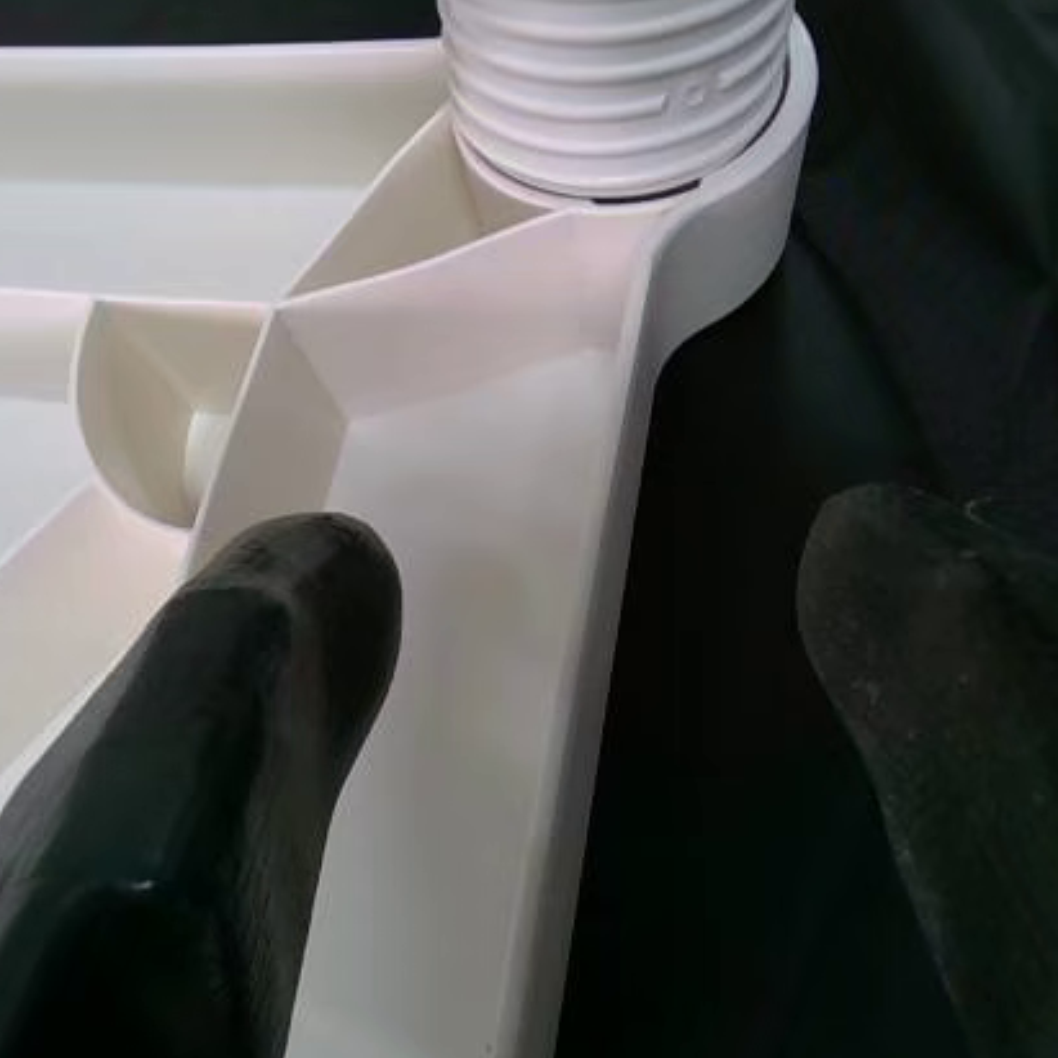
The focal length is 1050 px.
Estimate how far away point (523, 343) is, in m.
0.169
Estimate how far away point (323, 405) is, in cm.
17.2
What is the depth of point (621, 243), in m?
0.159
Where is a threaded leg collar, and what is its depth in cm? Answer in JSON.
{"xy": [621, 50], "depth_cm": 14.0}
